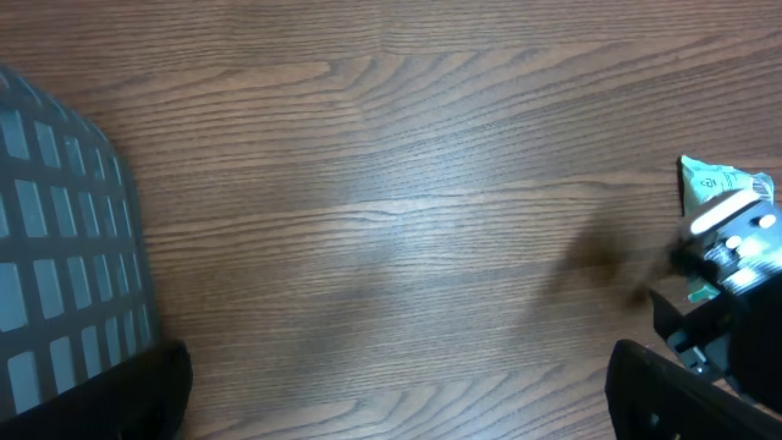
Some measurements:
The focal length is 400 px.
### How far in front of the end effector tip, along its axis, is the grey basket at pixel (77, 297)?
About 3.5 in.

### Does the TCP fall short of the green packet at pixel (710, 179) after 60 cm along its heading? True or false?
False.

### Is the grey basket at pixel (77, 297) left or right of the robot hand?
Left, no doubt.

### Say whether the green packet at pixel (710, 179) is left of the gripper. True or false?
False.

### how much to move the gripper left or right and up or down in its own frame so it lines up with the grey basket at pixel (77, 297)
In the end effector's frame, pointing the fingers straight at the grey basket at pixel (77, 297) calls for a shift of 6.2 in left and 2.0 in down.

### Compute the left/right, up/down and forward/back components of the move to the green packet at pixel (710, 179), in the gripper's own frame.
Go 11.7 in right, 2.1 in down and 10.9 in forward.

